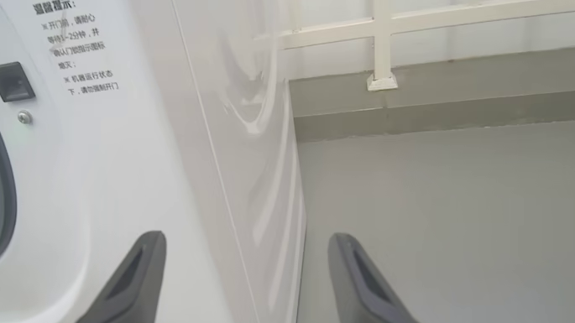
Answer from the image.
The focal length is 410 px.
Query: Tell me whether the spot at (15, 242) is closer to the camera than the spot at (277, 185). Return a boolean.
Result: true
Query: Tell me the distance between the camera and the spot at (435, 59). Roughly is fine. Reply in plain English.
Result: I'd estimate 42 inches.
Query: please estimate depth for the spot at (334, 100)
Roughly is fine. Reply in plain English.
Result: Maybe 40 inches.
Query: Who's farther from the camera here, the spot at (232, 58) or the spot at (528, 75)? Reply in plain English.
Result: The spot at (528, 75) is further away.
Query: Give me the depth of the spot at (56, 270). Roughly is fine. Reply in plain English.
Result: Close to 12 inches.
Query: How far are the spot at (528, 75) and the spot at (232, 58) from each other? Roughly is fine. Reply in plain English.
Result: They're about 34 inches apart.
